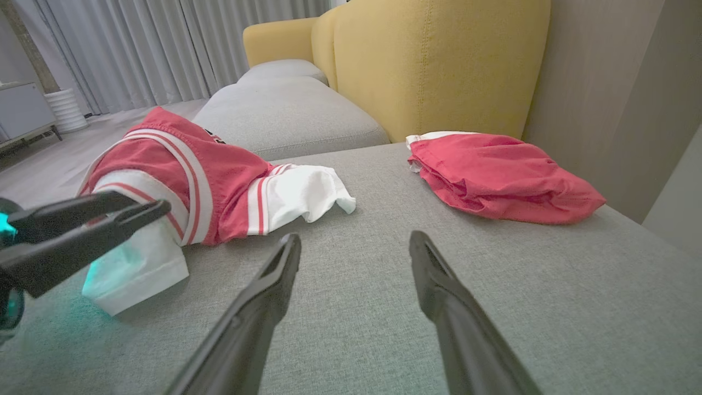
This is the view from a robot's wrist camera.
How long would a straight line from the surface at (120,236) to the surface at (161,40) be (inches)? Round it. 153 inches.
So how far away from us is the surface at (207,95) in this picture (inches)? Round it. 129 inches.
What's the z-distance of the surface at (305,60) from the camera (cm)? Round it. 248 centimeters.
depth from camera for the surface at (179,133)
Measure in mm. 237 millimeters.
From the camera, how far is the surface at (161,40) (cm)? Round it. 288 centimeters.
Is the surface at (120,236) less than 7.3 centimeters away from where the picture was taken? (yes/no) No.
